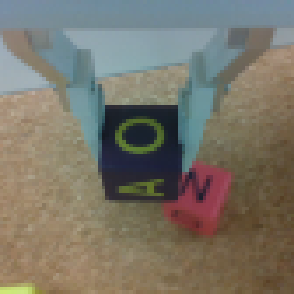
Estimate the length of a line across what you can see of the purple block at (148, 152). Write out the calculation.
True size ≈ 3.8 cm
Opposite edges: (103, 152), (180, 152)
Apparent size = 180 - 103 = 77 px
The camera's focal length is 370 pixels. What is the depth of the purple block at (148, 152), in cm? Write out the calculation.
Depth = focal length * true size / apparent size = 370 * 3.8 / 77 = 18.3 cm
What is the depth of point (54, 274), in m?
0.24
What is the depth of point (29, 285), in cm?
22.5
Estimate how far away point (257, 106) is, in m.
0.30
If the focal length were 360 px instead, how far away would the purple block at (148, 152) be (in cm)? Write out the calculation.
Depth = focal length * true size / apparent size = 360 * 3.8 / 77 = 17.8 cm
